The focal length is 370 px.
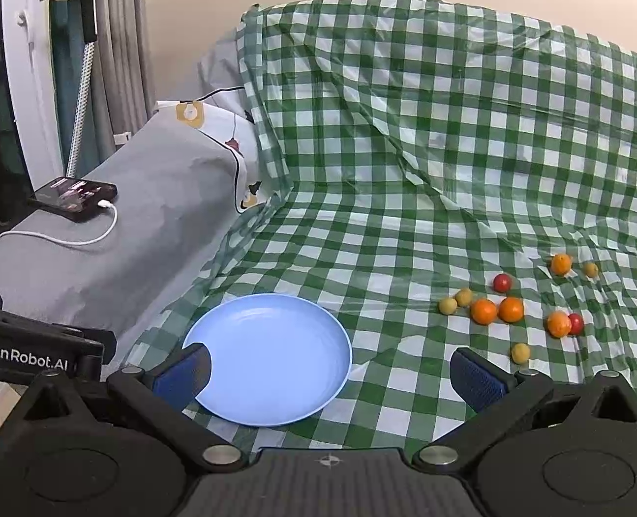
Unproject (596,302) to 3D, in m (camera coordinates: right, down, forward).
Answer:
(0.451, 0.072, 0.473)

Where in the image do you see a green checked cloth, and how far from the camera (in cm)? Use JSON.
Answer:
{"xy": [432, 154], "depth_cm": 67.7}

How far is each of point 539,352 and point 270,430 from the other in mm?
360

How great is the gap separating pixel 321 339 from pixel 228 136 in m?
0.46

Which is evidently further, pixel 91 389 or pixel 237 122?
pixel 237 122

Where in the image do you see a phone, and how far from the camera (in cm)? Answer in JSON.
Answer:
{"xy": [73, 198], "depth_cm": 40.2}

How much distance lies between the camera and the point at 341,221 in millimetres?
675

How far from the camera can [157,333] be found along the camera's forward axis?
1.328 feet

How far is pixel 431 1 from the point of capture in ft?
1.89

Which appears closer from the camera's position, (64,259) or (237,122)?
(64,259)

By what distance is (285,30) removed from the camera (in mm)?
651

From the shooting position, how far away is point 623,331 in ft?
1.37

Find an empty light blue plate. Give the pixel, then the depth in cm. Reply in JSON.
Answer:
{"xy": [280, 351], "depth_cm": 43.3}

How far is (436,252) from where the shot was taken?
59.5 cm

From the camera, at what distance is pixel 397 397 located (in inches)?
15.05

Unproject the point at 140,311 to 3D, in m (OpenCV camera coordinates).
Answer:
(-0.247, 0.072, 0.466)

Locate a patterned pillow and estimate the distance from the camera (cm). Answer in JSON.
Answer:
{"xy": [220, 129], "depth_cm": 69.3}

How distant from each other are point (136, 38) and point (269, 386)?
1.04 meters

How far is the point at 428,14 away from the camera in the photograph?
57.7 centimetres

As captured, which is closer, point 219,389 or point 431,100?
point 219,389

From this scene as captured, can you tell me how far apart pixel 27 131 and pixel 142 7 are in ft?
1.69
